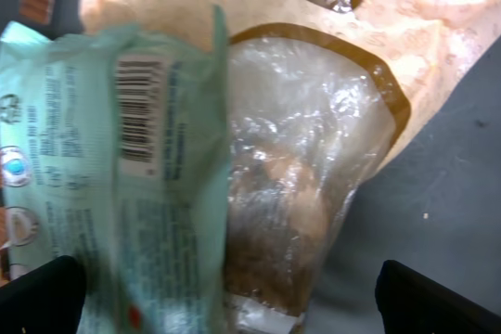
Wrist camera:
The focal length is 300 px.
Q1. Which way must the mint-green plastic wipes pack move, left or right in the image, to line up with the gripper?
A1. Right.

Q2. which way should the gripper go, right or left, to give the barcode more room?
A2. Right.

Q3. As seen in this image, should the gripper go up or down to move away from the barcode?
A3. Down.

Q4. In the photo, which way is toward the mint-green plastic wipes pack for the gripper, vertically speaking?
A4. Up.

